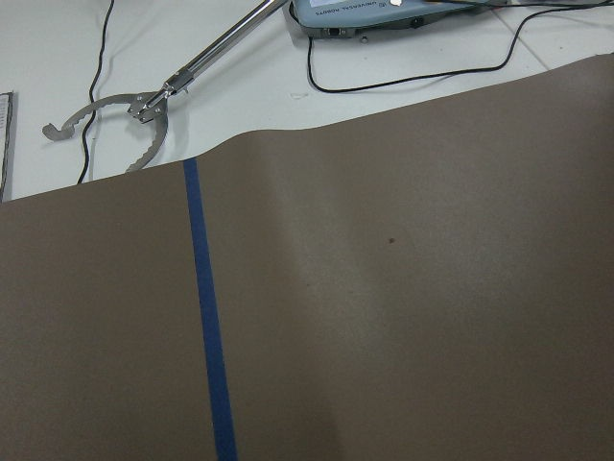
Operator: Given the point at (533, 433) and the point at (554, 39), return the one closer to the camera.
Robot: The point at (533, 433)
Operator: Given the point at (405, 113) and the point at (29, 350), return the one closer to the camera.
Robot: The point at (29, 350)
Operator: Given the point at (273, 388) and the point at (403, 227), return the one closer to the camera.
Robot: The point at (273, 388)
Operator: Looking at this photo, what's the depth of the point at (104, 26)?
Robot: ~665mm
